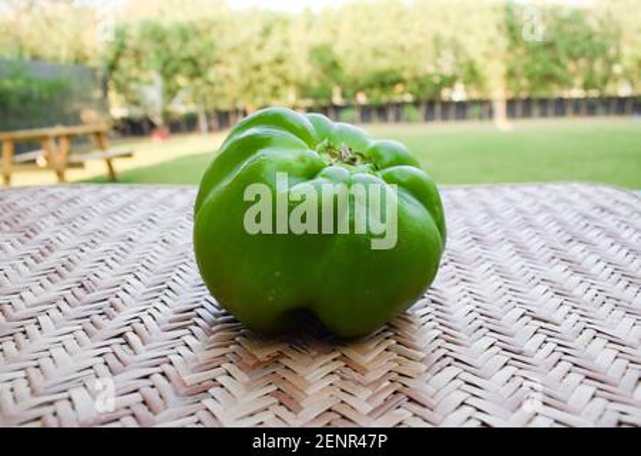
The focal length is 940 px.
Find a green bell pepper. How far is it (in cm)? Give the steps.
Position in the image: (325, 251)
Edges: (197, 197), (439, 254)
Span in pixels = √((439 − 197)² + (254 − 197)²) = 249 px
Actual span ≈ 9.0 cm
Distance = focal length × actual span / span in pixels = 940 × 9.0 / 249 = 34.0 cm
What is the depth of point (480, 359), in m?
0.331
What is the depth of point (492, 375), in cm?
32.0
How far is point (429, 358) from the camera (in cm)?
33.3
